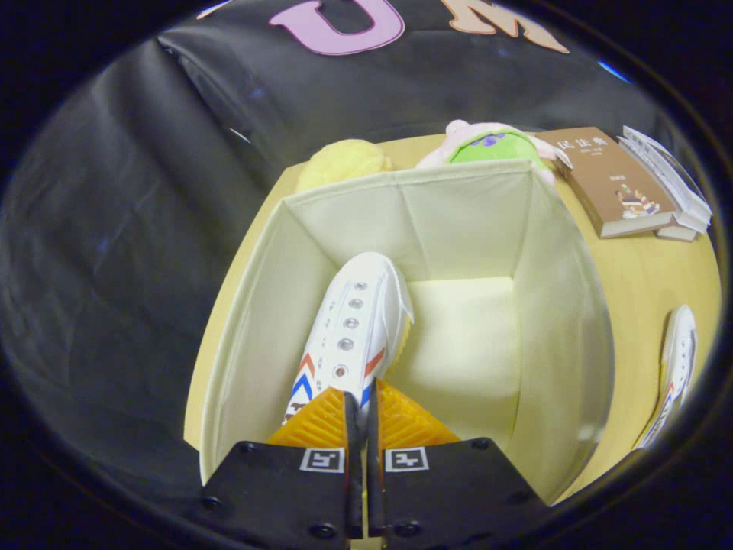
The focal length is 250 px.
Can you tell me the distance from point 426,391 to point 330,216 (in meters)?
0.21

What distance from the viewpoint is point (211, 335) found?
0.38 m

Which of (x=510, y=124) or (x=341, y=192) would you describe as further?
(x=510, y=124)

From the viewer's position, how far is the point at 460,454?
58mm

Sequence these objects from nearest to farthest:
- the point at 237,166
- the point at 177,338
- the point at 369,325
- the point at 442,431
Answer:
the point at 442,431 → the point at 369,325 → the point at 177,338 → the point at 237,166

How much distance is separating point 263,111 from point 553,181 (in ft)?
2.47

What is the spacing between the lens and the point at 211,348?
1.196 ft

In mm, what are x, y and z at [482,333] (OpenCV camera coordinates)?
(118, 66, 227)

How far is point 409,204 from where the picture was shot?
0.18 meters

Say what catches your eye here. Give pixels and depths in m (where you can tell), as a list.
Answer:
- bare wooden table [640,283]
- white shoe [358,325]: 0.146 m
- open box [560,305]: 0.119 m

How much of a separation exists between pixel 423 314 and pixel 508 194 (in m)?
0.16

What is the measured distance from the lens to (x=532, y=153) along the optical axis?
22.0cm

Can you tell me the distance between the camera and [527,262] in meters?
0.18

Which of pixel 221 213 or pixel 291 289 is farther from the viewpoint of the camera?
pixel 221 213

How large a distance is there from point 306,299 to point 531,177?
0.684ft

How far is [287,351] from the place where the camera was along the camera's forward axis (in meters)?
0.18

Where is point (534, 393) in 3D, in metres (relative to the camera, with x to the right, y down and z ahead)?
(0.134, 0.106, 0.143)

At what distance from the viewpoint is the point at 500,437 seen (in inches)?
6.62
